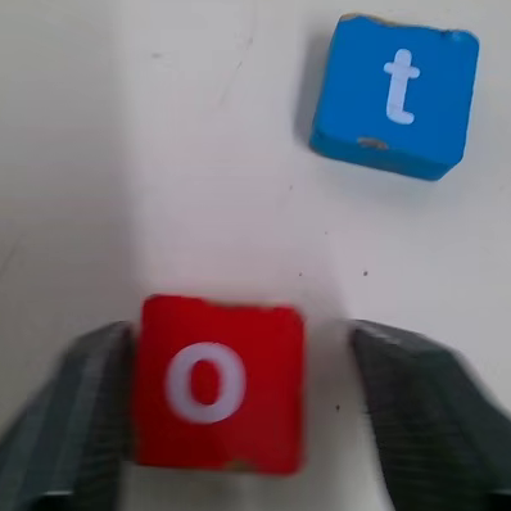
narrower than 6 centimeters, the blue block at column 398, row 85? yes
